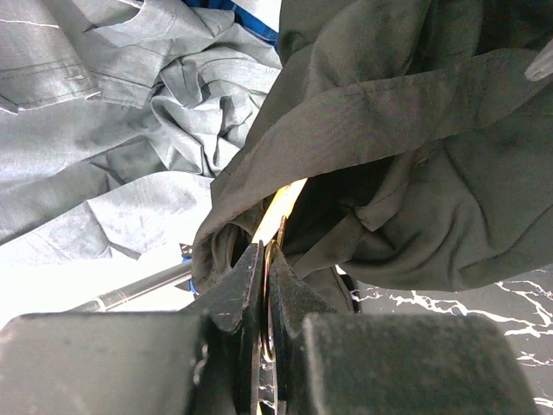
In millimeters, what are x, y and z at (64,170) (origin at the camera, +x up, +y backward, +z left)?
(47, -407, 249)

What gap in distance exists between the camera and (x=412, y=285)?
39.9 centimetres

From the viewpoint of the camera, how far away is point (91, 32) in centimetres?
29.4

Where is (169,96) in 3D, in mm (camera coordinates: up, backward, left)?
(134, -400, 119)

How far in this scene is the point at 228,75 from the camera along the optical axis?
0.41m

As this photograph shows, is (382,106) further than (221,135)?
No

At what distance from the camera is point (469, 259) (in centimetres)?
34.5

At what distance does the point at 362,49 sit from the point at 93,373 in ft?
0.62

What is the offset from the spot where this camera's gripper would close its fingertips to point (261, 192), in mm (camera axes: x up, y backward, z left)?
(28, -37, 3)

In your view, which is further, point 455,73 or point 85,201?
point 85,201

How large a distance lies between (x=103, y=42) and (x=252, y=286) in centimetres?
31.9

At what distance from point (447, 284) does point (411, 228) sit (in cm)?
7.4

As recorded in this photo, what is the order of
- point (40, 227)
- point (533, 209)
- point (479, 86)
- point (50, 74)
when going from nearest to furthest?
point (479, 86)
point (50, 74)
point (533, 209)
point (40, 227)

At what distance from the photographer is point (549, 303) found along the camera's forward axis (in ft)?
1.10

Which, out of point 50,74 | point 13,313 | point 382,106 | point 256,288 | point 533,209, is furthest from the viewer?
point 13,313

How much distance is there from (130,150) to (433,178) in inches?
15.08

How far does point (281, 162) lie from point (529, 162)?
0.837ft

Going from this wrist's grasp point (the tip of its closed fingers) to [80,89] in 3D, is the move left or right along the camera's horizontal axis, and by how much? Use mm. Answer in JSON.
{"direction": "left", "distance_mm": 149}

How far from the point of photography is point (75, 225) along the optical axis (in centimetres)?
43.0

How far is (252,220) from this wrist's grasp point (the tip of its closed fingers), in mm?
53

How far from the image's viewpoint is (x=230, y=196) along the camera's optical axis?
20.3cm

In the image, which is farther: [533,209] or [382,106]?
[533,209]

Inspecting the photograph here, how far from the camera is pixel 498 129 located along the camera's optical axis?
30.9 cm

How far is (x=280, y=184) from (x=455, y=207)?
0.24m

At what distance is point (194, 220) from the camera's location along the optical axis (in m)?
0.56

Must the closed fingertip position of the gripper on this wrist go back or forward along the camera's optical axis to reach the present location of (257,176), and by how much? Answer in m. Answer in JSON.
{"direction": "forward", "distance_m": 0.042}

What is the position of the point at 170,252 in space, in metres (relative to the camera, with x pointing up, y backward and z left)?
(-0.088, -0.705, 0.207)
